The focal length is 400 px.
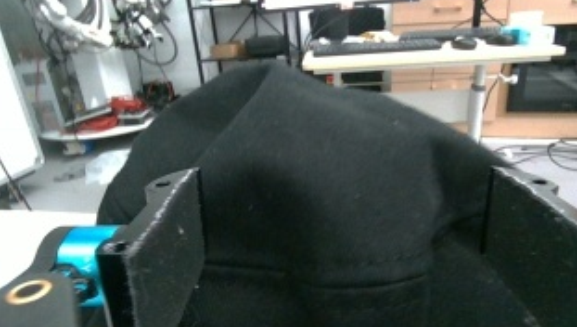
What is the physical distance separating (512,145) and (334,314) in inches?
94.66

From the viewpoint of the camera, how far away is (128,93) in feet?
9.97

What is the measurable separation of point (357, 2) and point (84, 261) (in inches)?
63.90

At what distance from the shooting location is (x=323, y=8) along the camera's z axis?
156.8cm

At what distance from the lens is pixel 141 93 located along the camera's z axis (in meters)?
3.18

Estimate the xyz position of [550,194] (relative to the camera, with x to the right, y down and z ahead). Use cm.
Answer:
(5.3, 0.6, 7.9)

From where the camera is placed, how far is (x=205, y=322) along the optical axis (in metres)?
0.10

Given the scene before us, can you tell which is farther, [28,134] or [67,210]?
[28,134]

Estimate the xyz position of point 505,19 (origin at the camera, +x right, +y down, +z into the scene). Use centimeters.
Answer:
(111.7, -74.0, 204.0)

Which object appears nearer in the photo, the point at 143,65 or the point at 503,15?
the point at 503,15

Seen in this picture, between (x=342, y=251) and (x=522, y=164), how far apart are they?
2.17m

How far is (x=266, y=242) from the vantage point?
9.9cm

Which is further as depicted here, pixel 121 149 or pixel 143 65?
pixel 143 65

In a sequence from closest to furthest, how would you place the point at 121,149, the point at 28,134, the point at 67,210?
the point at 67,210
the point at 28,134
the point at 121,149

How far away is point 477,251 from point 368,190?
0.04 m

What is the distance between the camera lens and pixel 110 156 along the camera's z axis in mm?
2576

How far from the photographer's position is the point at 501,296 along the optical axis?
0.356 ft

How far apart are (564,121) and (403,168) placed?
253.3cm

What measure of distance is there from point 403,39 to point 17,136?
6.405ft

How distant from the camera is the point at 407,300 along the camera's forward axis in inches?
3.50

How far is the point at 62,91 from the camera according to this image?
9.200 feet

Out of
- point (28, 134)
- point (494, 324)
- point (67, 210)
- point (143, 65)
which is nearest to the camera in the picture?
point (494, 324)

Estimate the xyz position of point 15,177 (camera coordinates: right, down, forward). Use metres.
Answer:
(-1.399, 0.072, 2.103)
